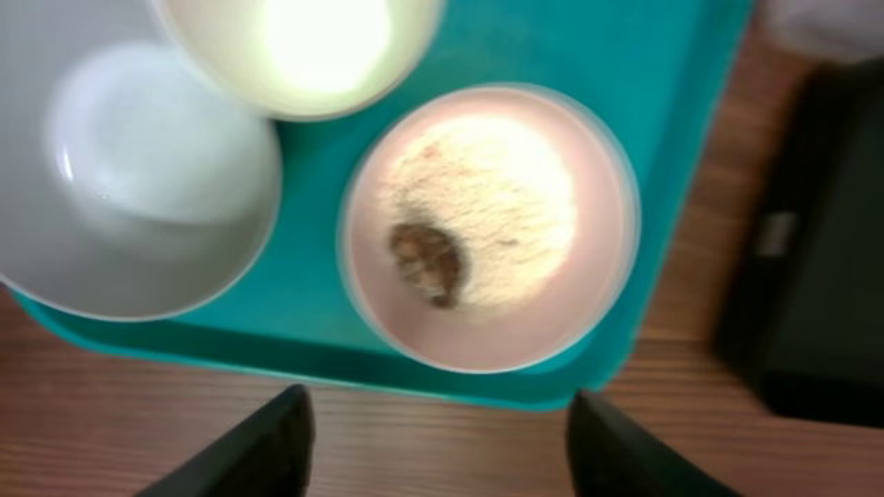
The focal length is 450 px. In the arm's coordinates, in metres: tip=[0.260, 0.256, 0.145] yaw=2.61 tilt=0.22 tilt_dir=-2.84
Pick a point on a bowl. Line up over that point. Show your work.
Bowl: pixel (499, 343)
Where the gripper would land: (399, 245)
Gap right in the image ≈ 0.051 m
Gap up in the image ≈ -0.053 m
Image right, in the arm's axes = (cos(yaw), sin(yaw)) = (cos(2.61), sin(2.61)) = (-0.862, 0.507)
Image up, in the arm's axes = (-sin(yaw), cos(yaw)) = (-0.507, -0.862)
Move = gap right × image right + gap up × image up = 0.051 × (-0.862, 0.507) + (-0.053) × (-0.507, -0.862) = (-0.017, 0.072) m
New position = tip + move = (0.260, 0.256) + (-0.017, 0.072) = (0.243, 0.328) m
Length of the move = √((-0.017)² + 0.072²) = 0.074 m
Lined up already (within 0.02 m)? 0.074 ≥ 0.02, so no
